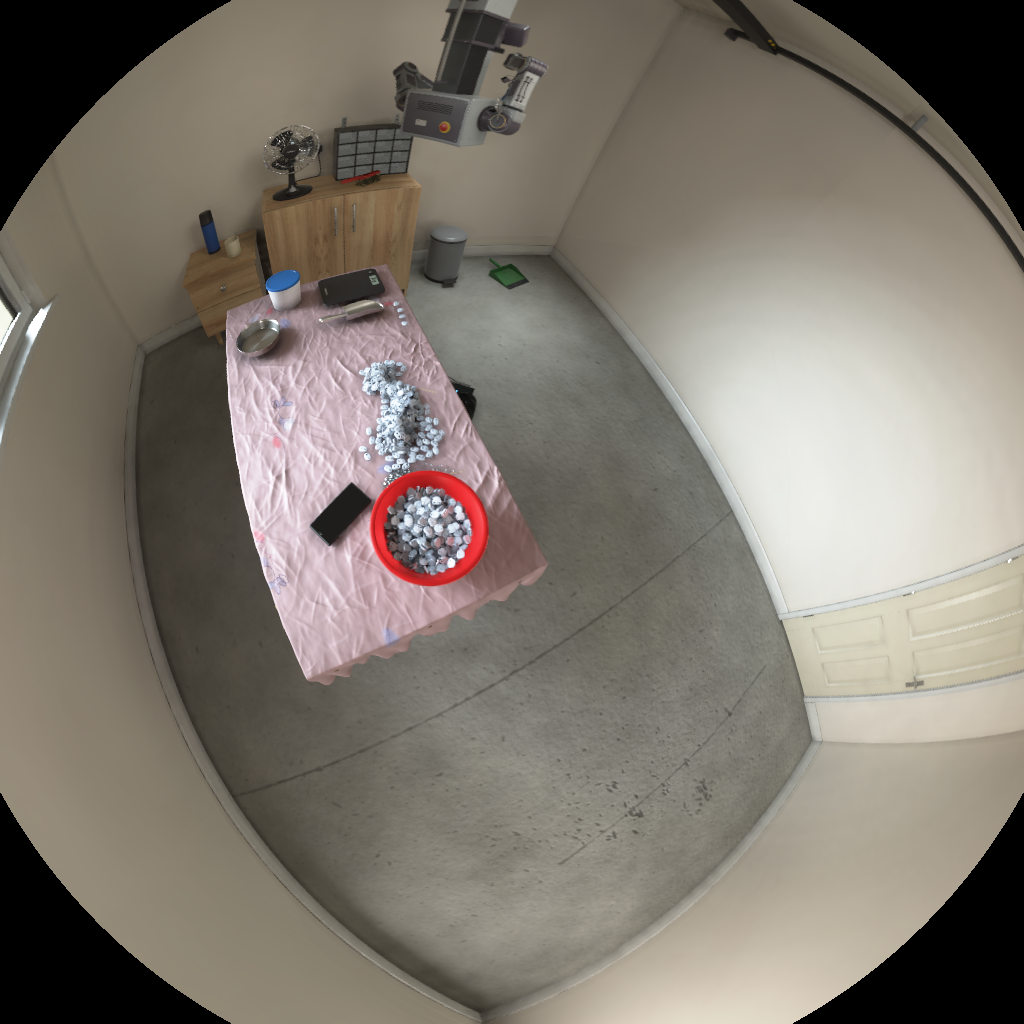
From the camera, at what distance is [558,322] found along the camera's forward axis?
220.7 cm

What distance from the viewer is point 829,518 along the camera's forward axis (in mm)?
1483

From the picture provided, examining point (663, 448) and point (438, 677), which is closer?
point (438, 677)

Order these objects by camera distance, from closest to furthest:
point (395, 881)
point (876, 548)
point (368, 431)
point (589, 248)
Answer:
point (368, 431) < point (395, 881) < point (876, 548) < point (589, 248)

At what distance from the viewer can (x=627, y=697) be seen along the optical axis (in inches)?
59.18

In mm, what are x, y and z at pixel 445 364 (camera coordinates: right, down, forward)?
(-369, -819, 1815)

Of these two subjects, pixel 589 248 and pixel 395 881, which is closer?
pixel 395 881

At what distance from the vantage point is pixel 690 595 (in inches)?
70.65

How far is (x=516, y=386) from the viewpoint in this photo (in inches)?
74.72

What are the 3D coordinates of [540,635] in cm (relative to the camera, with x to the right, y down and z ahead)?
(12.6, 54.8, 149.3)

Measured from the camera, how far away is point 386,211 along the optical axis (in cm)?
124.4

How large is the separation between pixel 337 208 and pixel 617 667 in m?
2.62

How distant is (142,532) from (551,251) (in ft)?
11.66

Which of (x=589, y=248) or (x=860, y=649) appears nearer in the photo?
(x=860, y=649)

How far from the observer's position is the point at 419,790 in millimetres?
1118

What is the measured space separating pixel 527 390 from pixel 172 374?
2.23 metres

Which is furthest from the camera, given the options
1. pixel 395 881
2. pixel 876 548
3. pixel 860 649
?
pixel 860 649

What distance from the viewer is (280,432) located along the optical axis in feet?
2.49

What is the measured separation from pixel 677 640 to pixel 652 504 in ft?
2.56

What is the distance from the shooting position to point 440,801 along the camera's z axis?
112.1cm

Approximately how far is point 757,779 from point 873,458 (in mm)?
2204

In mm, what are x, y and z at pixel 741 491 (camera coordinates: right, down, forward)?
(1548, -138, 2024)

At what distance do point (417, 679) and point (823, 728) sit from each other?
3168mm
